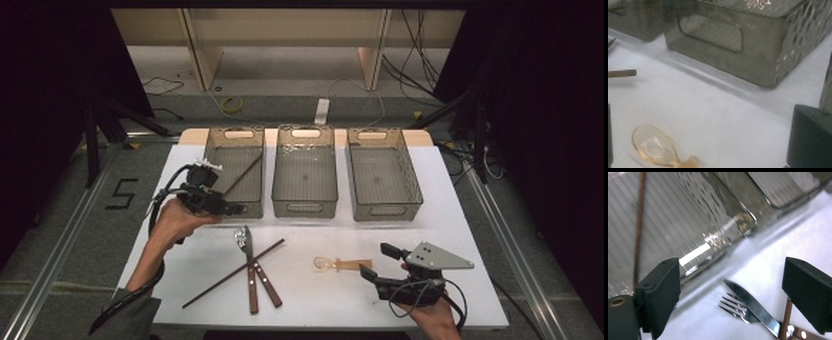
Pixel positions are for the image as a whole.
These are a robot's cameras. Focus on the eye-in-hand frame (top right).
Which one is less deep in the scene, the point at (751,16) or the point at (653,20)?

point at (751,16)

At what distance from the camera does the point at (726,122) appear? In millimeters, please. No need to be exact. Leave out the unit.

259

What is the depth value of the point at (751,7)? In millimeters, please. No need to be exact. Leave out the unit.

439

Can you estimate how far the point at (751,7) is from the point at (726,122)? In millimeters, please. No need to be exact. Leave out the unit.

236

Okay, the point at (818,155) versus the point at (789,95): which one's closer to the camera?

point at (818,155)

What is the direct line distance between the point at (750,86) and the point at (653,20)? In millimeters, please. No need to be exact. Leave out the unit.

158

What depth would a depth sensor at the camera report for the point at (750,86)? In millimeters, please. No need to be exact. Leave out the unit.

299

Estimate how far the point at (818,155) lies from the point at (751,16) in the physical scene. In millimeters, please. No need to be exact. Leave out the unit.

182

